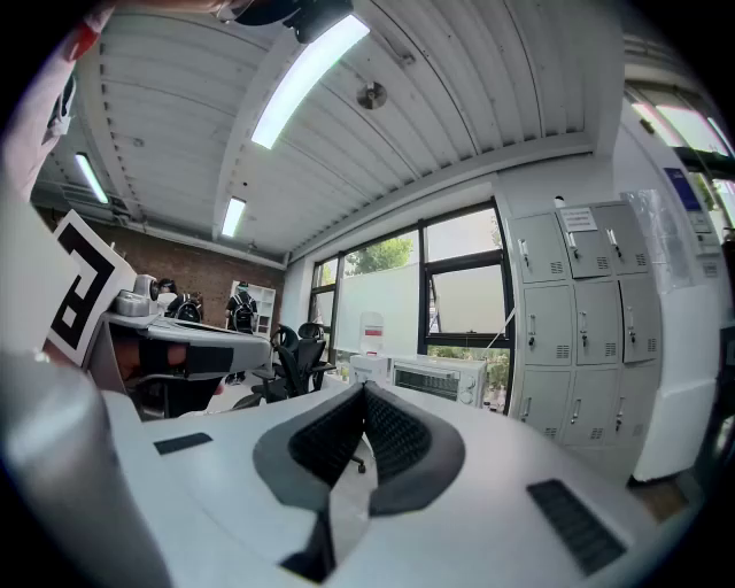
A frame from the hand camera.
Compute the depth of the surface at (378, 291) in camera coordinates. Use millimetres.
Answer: 2475 millimetres
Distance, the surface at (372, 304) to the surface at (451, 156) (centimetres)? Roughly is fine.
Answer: 209 centimetres
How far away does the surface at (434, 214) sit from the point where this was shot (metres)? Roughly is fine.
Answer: 1.99 metres
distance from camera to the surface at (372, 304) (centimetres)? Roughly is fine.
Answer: 251 centimetres
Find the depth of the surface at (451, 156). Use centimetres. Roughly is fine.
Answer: 143 centimetres
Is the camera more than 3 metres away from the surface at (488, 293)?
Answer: No
